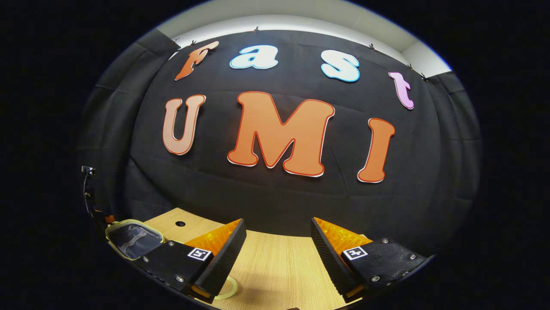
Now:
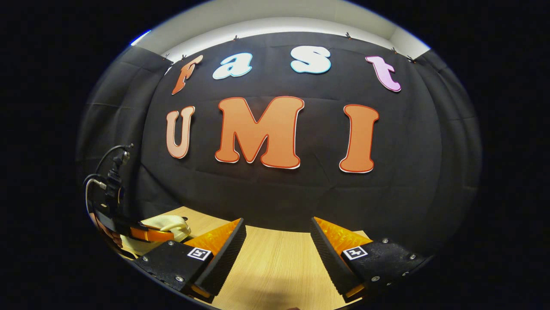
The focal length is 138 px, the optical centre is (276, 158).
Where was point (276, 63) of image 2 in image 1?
[304, 63]
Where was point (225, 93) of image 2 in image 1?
[245, 85]
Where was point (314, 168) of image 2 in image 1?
[335, 177]
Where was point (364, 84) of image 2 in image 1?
[385, 99]
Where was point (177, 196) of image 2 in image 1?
[171, 196]
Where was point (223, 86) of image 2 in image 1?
[242, 77]
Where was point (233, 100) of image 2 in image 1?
[257, 95]
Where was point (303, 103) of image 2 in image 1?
[334, 110]
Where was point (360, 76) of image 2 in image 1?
[383, 90]
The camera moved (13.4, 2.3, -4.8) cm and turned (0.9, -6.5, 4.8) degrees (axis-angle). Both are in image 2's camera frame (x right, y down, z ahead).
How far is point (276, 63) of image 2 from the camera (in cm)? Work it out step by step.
Match in image 1: (304, 63)
Lens distortion: too large to triangulate
Depth by eye ~ 48.5 cm
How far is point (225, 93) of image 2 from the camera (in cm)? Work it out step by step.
Match in image 1: (245, 85)
Lens distortion: too large to triangulate
Depth by eye ~ 53.0 cm
